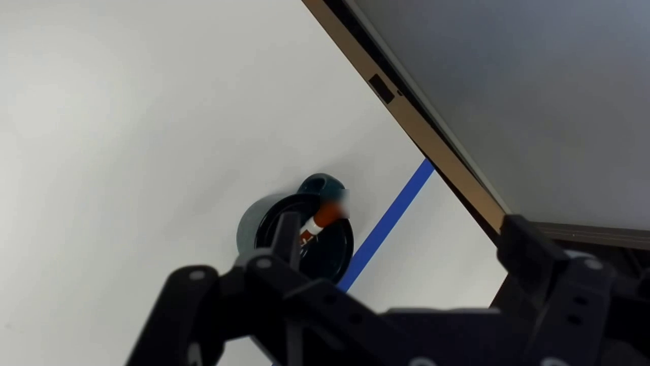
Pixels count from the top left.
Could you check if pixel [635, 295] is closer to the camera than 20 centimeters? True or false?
True.
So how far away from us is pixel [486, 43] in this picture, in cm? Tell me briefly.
The estimated depth of pixel [486, 43] from the camera is 107.7 centimeters.
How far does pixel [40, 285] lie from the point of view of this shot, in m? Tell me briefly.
The range from the camera to pixel [40, 285] is 0.338 meters.
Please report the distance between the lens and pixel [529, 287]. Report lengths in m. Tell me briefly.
Along the camera's viewing axis, pixel [529, 287] is 0.136 meters out.
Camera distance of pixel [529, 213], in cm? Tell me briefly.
Measured from the camera, pixel [529, 213] is 154.0 centimeters away.
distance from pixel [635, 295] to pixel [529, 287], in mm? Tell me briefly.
Taking depth into account, pixel [635, 295] and pixel [529, 287] are 31 millimeters apart.
